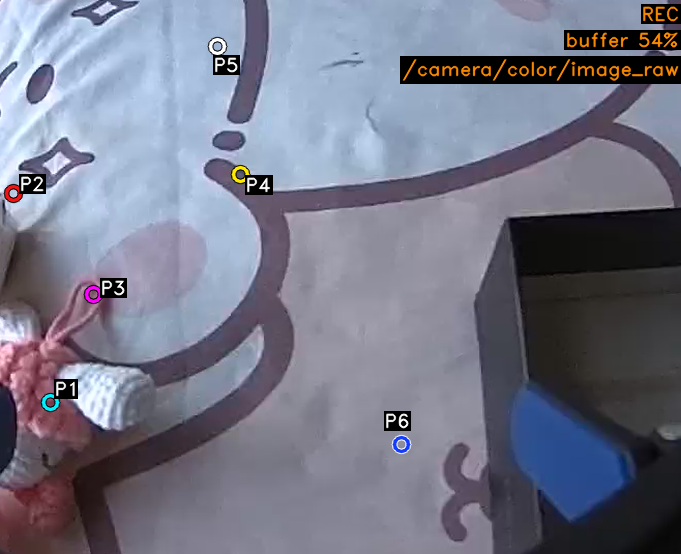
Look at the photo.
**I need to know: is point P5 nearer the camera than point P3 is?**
no

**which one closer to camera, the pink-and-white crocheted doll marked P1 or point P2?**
the pink-and-white crocheted doll marked P1

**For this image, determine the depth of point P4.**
0.335 meters

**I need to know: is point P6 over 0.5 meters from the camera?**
no

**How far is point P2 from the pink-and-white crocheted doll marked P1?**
0.129 meters

